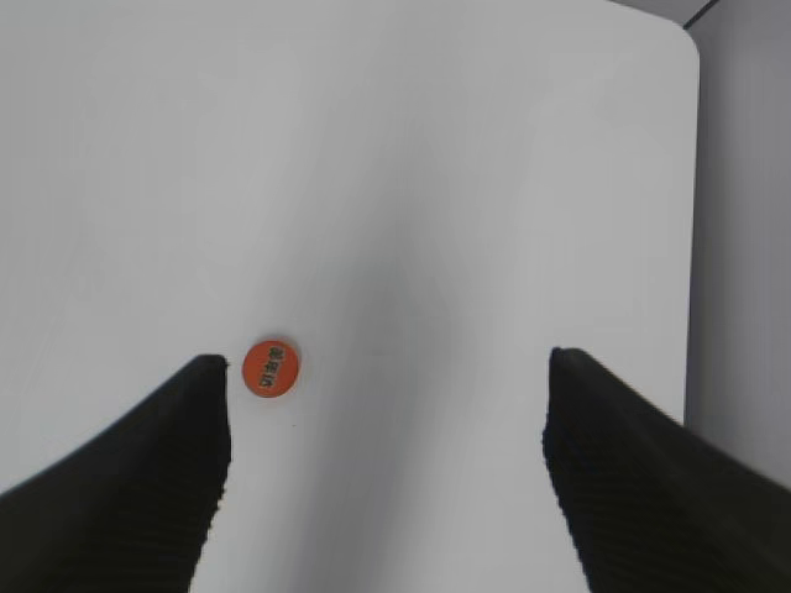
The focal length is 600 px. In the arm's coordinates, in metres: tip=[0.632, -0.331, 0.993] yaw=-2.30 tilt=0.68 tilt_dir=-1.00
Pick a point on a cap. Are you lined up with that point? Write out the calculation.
Cap: pixel (271, 366)
Spot straight below the gripper: (302, 408)
Error right in the image ≈ -0.017 m
Error up in the image ≈ 0.020 m
Image right, in the arm's axes = (cos(yaw), sin(yaw)) = (cos(-2.30), sin(-2.30)) = (-0.666, -0.746)
Image up, in the arm's axes = (-sin(yaw), cos(yaw)) = (0.746, -0.666)
Move = error right * image right + error up * image up = -0.017 * (-0.666, -0.746) + 0.020 * (0.746, -0.666) = (0.026, -0.001) m
New position = tip + move = (0.632, -0.331) + (0.026, -0.001) = (0.658, -0.332) m
Length of the move = sqrt(0.026^2 + (-0.001)^2) = 0.026 m
Lined up (within 0.02 m)? 0.026 >= 0.02, so no
